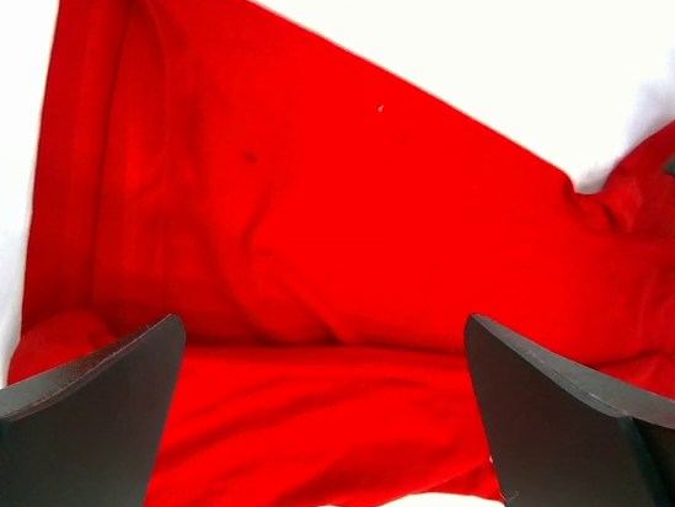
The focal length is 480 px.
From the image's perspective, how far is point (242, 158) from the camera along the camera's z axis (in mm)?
279

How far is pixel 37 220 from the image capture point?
23.2 centimetres

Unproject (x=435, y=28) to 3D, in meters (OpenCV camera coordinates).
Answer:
(0.068, -0.154, 0.337)

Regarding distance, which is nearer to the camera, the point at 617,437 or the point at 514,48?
the point at 617,437

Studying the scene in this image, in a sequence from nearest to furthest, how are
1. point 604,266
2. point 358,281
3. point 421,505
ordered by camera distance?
point 358,281, point 421,505, point 604,266

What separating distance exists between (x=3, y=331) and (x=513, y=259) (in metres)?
0.34

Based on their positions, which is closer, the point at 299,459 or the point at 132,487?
the point at 132,487

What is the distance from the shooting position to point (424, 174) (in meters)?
0.34

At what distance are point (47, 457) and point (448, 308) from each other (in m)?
0.31

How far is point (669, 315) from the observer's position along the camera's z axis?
0.49m

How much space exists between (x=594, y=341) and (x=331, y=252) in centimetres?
28.3

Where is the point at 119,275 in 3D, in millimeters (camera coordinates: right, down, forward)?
(-114, 11, 250)

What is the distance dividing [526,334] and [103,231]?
0.32 metres

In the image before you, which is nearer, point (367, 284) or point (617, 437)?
point (617, 437)

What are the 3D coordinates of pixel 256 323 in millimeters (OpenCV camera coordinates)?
(-48, 41, 285)

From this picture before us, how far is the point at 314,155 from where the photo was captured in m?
0.30

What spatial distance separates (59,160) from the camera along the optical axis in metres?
0.23

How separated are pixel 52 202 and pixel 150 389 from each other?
0.16 metres

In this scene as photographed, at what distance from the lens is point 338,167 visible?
0.31 meters

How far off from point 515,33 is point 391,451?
32.0 centimetres

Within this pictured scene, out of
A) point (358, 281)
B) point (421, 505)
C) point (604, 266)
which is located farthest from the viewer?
point (604, 266)

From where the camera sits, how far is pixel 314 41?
29.6 cm

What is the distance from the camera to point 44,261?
0.23 metres
